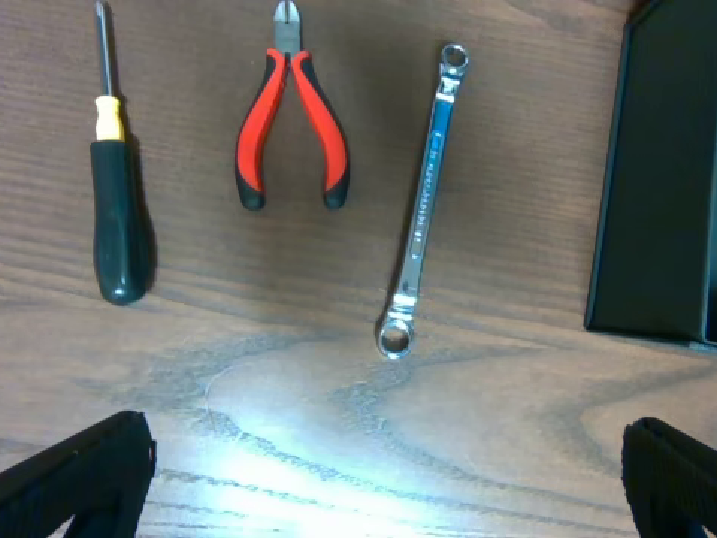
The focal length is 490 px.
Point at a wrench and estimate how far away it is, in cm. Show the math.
Position in the image: (423, 195)
Edge pixels: (391, 358), (454, 44)
Size in pixels = sqrt((454 - 391)**2 + (358 - 44)**2) = 320 px
Actual size ~ 16.8 cm
Distance from the camera = focal length * actual size / size in pixels = 490 * 16.8 / 320 = 25.7 cm
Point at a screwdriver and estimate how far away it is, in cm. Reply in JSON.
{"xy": [115, 195], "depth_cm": 22.0}
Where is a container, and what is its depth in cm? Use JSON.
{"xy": [665, 166], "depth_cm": 22.6}
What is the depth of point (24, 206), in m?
0.23
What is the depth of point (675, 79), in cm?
23.0
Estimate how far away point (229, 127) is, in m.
0.25
